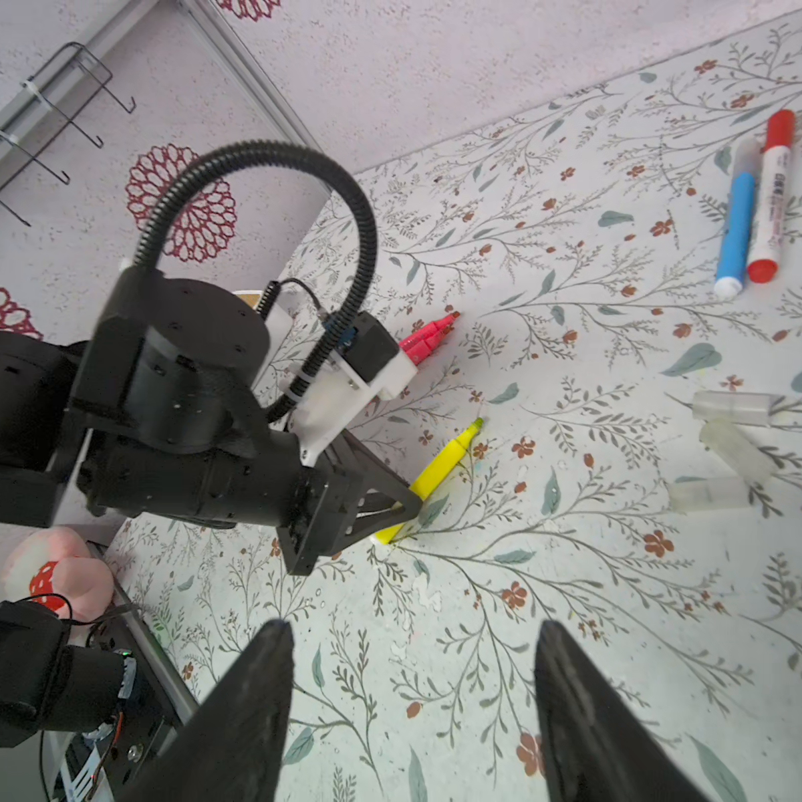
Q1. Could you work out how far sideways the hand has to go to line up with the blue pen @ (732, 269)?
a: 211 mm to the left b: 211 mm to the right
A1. b: 211 mm to the right

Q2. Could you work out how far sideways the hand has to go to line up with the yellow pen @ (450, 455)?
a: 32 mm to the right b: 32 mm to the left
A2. a: 32 mm to the right

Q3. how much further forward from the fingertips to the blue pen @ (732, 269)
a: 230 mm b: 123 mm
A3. a: 230 mm

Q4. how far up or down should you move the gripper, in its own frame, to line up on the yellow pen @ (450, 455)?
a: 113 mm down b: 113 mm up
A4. a: 113 mm down

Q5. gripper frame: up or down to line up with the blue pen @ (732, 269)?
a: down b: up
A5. b: up

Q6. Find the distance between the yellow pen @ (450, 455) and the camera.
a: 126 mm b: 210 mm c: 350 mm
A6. c: 350 mm

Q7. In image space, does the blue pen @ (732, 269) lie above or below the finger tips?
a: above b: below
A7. a: above

